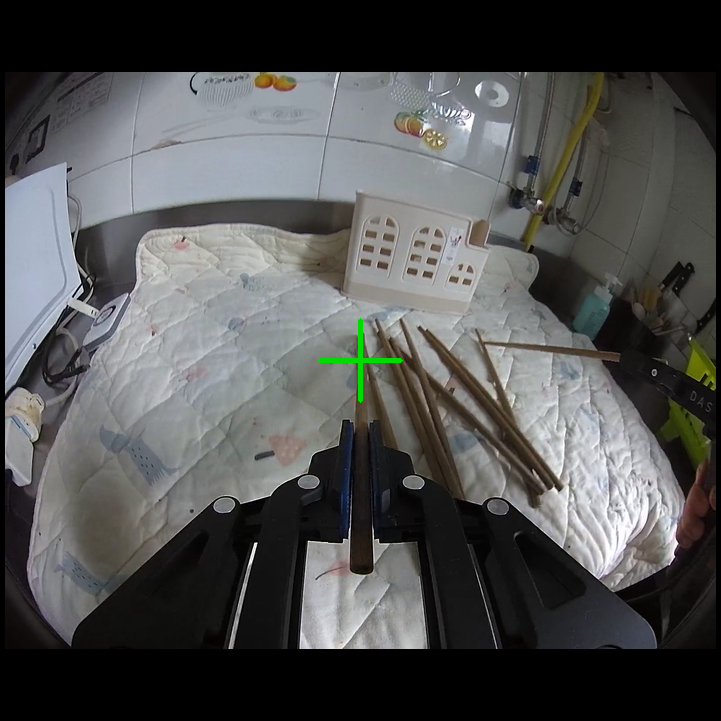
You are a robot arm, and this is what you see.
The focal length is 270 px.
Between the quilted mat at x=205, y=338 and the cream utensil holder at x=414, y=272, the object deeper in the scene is the cream utensil holder.
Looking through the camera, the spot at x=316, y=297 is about 13.8 inches away.
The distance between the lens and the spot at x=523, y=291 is 21.1 inches.
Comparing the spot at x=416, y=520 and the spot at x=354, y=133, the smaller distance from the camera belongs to the spot at x=416, y=520.
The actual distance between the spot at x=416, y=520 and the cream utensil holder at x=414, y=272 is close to 12.8 inches.
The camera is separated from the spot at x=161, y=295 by 12.0 inches.
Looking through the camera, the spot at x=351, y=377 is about 9.8 inches away.
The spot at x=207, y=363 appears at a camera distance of 9.0 inches.
